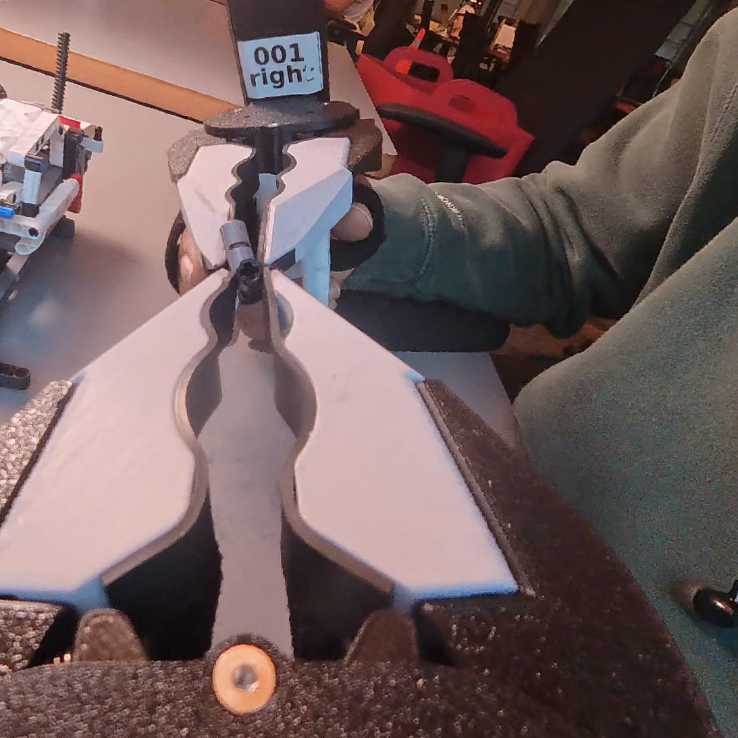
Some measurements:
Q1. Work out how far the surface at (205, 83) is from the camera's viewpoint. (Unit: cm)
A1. 65.2 centimeters

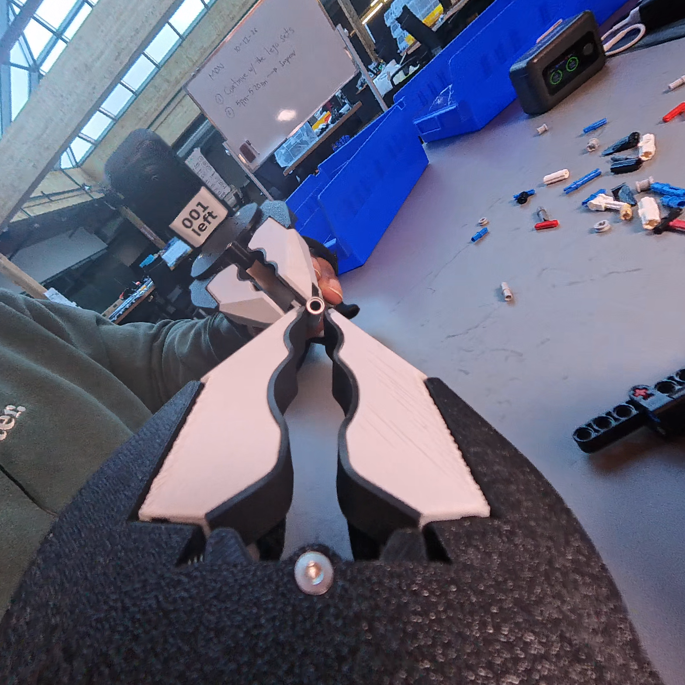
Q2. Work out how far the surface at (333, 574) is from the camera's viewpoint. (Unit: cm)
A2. 5.2 centimeters

